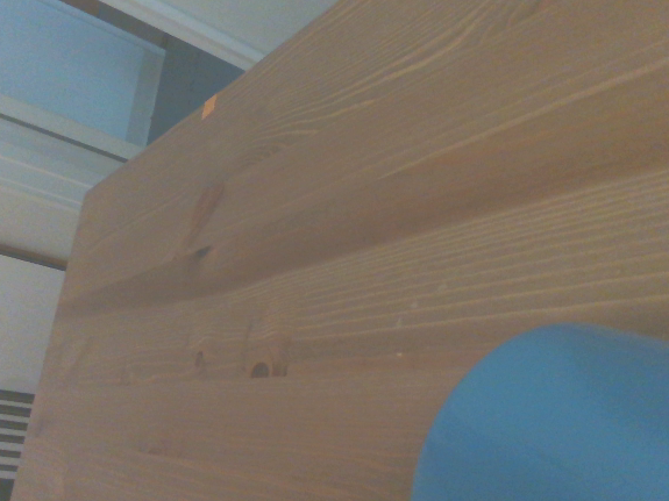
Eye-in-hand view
In this image, the depth of the spot at x=396, y=149 is roughly 0.323 m.
In this image, the depth of the spot at x=600, y=34 is roughly 0.246 m.
In this image, the depth of the spot at x=0, y=357 is roughly 1.463 m.
In this image, the depth of the spot at x=332, y=209 is roughly 0.353 m.
